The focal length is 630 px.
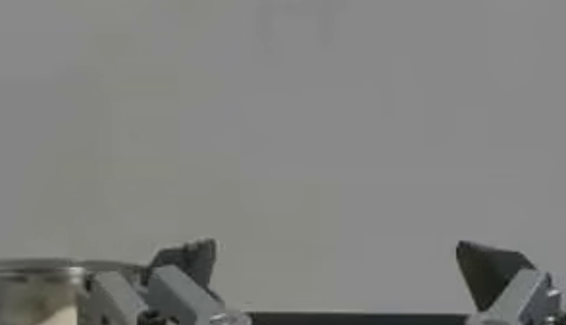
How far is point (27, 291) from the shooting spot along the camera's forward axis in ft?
1.67

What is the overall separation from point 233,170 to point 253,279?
11.8 cm

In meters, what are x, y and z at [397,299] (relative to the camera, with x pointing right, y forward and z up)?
(0.118, 0.656, -0.139)

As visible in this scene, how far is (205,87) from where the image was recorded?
2.268 feet

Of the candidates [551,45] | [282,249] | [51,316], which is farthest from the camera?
[282,249]

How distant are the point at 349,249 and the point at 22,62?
0.43 m

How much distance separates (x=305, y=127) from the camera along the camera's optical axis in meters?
0.67

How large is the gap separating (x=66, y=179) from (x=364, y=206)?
341 mm

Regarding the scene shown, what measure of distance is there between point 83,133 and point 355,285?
1.138 ft

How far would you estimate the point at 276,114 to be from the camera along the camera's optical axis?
674mm

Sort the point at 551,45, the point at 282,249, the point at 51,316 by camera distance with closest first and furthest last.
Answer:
the point at 51,316
the point at 551,45
the point at 282,249

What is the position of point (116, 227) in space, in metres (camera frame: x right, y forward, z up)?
(-0.185, 0.721, -0.072)

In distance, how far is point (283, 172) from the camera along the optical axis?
2.216 ft

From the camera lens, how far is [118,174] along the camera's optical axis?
718 mm

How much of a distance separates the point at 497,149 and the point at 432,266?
13.6 cm

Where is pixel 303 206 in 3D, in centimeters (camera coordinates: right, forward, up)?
(2.2, 67.2, -4.5)

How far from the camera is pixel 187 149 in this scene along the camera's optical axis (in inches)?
27.51

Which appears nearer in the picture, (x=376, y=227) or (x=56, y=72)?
(x=376, y=227)

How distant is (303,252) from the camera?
0.68 m

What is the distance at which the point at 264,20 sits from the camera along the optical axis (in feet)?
2.21

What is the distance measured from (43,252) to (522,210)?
52.7cm

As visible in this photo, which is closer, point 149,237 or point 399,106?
point 399,106
